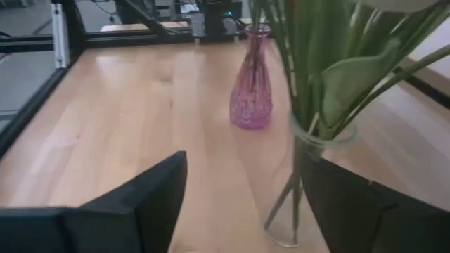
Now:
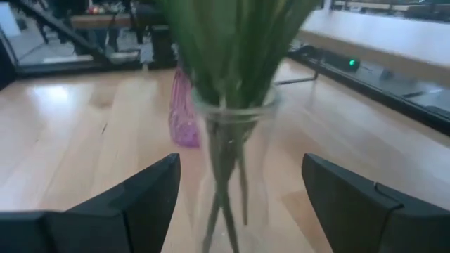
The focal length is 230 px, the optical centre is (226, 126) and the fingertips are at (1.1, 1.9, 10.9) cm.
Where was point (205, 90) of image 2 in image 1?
[301, 118]
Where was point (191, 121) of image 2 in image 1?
[252, 104]
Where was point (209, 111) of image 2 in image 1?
[299, 133]
